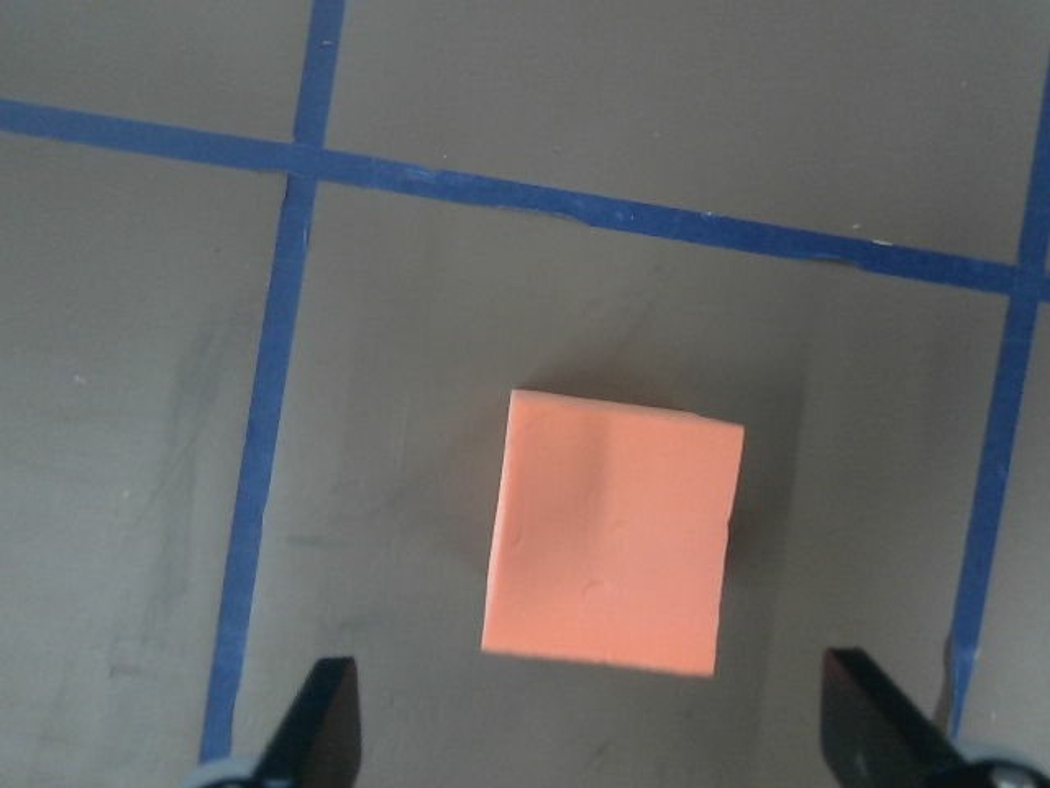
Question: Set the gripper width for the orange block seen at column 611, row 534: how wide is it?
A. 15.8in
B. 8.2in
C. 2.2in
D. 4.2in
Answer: C

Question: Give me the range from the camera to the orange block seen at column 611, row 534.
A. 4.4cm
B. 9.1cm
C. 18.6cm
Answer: C

